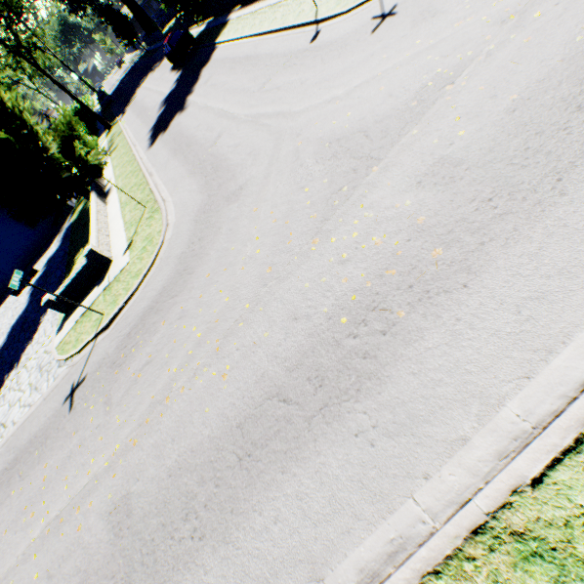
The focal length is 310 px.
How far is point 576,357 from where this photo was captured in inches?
118

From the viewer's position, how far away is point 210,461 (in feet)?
16.4

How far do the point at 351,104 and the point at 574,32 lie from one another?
4030mm

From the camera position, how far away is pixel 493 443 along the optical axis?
10.1 ft

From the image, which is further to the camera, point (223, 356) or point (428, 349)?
point (223, 356)

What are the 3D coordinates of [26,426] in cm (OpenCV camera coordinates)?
(-819, 414, 976)

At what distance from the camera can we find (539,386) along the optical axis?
307 centimetres

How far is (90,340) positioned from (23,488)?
13.0 ft

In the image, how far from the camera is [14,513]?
781cm

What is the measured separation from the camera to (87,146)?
17.7 meters

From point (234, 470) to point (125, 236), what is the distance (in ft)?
36.1

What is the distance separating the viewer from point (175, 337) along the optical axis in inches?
284

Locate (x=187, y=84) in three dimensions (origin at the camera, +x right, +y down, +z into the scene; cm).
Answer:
(-687, -1360, 2032)

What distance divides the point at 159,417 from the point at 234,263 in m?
3.53

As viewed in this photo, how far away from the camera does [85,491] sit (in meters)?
6.53

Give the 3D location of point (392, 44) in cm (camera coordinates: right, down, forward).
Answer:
(246, -609, 758)

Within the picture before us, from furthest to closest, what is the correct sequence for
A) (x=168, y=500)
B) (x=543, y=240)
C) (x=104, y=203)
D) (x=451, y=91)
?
1. (x=104, y=203)
2. (x=451, y=91)
3. (x=168, y=500)
4. (x=543, y=240)

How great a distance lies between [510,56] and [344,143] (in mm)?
3104

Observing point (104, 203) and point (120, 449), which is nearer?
point (120, 449)

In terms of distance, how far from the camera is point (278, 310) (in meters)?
5.66

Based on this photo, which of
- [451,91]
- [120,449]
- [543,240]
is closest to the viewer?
[543,240]

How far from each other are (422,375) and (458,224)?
7.19ft

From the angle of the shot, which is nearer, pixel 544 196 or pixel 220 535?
pixel 544 196
